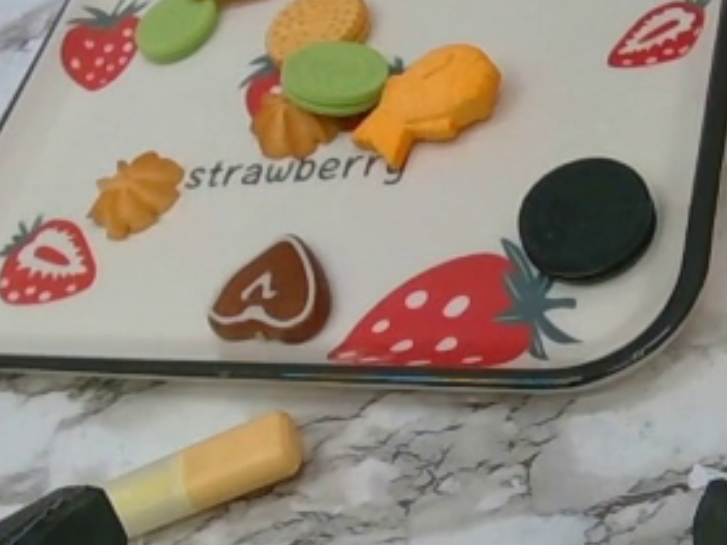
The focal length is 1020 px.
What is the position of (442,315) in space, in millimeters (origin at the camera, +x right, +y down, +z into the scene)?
(28, 15, 354)

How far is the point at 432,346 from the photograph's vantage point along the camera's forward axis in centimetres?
34.8

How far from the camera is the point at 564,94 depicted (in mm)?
389

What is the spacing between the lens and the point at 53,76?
21.37 inches

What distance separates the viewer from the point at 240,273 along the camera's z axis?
15.57 inches

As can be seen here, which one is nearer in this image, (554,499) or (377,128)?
(554,499)

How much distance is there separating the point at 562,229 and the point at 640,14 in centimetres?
11.1

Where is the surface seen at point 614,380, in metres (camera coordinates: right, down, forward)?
(0.079, 0.034, 0.314)

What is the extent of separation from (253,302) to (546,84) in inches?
5.51

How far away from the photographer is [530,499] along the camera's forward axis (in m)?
0.30

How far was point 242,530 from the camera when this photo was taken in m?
0.34

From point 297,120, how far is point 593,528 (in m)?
0.22

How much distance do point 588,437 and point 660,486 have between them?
1.12 inches

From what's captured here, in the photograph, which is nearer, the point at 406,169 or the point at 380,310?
the point at 380,310

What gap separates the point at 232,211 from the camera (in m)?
0.43

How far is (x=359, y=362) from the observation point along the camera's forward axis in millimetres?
356

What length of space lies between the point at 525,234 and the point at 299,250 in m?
0.09

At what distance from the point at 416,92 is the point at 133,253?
0.461 feet

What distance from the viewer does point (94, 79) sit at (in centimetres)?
53.7

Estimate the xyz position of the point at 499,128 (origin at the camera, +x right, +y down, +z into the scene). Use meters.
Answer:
(0.053, -0.054, 0.394)

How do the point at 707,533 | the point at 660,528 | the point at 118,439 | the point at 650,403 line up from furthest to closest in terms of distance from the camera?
the point at 118,439, the point at 650,403, the point at 660,528, the point at 707,533

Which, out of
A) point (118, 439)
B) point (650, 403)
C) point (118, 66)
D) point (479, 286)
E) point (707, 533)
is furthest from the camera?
point (118, 66)

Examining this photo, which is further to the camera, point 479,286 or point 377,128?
point 377,128
